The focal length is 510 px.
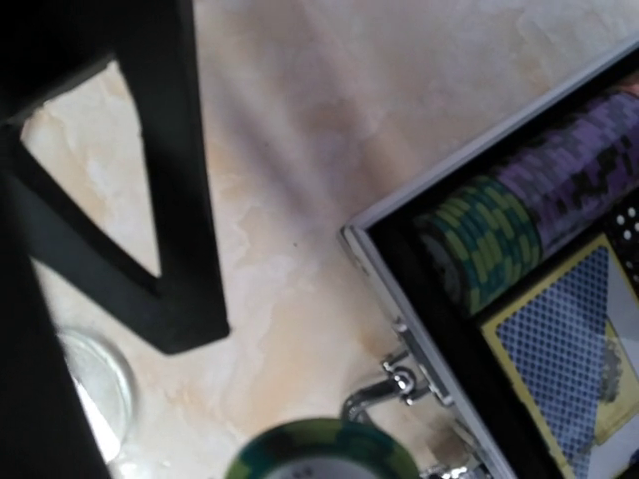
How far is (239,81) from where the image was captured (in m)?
0.196

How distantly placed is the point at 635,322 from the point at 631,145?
0.070 m

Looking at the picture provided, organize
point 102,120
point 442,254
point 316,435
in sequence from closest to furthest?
point 316,435 < point 442,254 < point 102,120

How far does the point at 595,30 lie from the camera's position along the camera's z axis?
0.217 m

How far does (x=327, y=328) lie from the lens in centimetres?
19.5

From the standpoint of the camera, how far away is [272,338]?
0.192m

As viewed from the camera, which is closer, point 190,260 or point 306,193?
point 190,260

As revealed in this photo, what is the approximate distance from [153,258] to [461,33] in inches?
6.25

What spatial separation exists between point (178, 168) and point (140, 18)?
2.8cm

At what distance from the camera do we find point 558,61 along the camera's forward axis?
21.3 cm

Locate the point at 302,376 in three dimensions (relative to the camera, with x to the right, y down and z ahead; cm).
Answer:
(-0.6, 5.3, 19.2)

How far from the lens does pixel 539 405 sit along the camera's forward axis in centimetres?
17.6

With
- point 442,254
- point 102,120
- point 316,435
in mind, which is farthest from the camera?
point 102,120

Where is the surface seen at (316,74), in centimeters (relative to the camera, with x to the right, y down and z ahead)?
(-0.1, -6.6, 20.0)

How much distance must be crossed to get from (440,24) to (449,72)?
0.022 m

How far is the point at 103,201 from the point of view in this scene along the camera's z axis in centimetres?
18.7

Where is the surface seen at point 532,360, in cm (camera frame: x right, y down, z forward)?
(7.8, 4.4, 17.7)

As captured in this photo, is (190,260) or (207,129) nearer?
(190,260)

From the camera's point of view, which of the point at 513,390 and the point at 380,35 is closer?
the point at 513,390

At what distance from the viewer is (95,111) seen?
7.42 inches

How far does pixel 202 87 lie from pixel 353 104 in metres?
0.060

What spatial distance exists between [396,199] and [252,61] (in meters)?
0.083

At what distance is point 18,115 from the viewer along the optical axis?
88 millimetres
